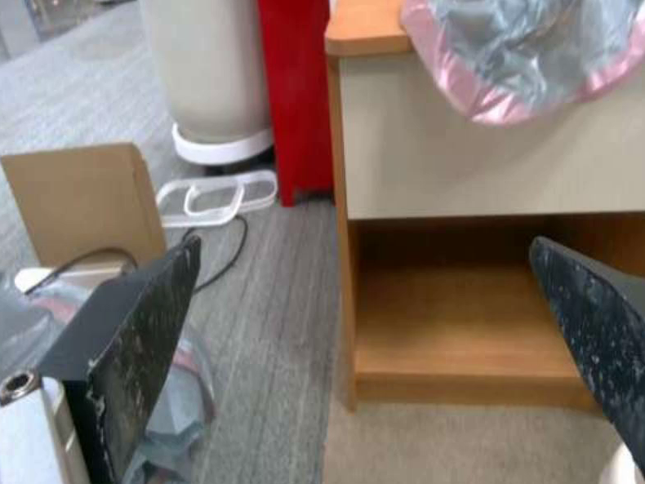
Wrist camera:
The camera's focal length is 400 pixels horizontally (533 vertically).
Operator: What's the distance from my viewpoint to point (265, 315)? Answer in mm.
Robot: 799 millimeters
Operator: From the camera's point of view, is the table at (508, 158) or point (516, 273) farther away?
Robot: point (516, 273)
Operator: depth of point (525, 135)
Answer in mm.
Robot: 409 millimeters
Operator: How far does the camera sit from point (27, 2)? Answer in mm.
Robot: 4036 millimeters
